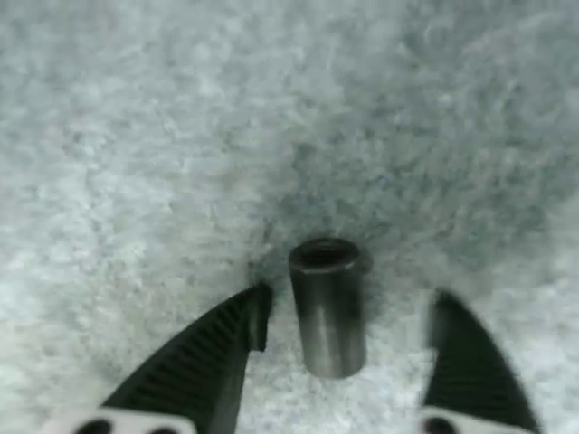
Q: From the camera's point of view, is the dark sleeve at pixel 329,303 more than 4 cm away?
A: Yes.
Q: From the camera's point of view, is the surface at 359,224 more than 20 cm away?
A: No.
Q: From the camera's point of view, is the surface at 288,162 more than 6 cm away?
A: Yes.
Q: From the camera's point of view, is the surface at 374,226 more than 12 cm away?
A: No.
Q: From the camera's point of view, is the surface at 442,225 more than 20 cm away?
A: No.
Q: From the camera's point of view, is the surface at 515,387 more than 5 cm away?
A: Yes.
